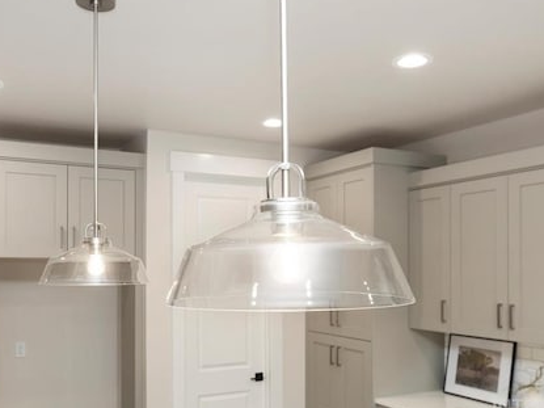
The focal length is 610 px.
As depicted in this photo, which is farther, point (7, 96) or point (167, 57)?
point (7, 96)

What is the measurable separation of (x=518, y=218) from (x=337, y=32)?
1648mm

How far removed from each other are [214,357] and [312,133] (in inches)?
63.9

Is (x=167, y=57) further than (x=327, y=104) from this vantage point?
No

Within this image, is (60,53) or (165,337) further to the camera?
(165,337)

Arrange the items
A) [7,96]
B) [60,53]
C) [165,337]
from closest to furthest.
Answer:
[60,53], [7,96], [165,337]

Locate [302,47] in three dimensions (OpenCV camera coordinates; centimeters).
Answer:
(12, -62, 241)

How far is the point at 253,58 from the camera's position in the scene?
2.54m

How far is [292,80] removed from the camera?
2.86 m

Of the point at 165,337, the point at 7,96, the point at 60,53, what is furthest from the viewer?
the point at 165,337

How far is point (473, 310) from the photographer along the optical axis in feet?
11.5

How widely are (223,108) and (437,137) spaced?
5.26ft

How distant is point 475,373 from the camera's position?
3734 mm

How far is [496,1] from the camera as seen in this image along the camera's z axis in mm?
2022

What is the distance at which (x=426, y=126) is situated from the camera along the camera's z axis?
3.87 m

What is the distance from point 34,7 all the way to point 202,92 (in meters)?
1.16

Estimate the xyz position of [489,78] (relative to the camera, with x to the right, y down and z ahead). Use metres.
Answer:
(1.00, -0.58, 2.86)

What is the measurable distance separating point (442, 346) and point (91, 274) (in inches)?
112

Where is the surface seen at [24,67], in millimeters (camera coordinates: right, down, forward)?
(-1080, -595, 2579)

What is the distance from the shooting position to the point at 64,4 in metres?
1.95

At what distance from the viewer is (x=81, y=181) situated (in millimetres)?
3748

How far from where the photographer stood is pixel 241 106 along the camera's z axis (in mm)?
3320

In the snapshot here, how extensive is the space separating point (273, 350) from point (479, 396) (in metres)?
1.36
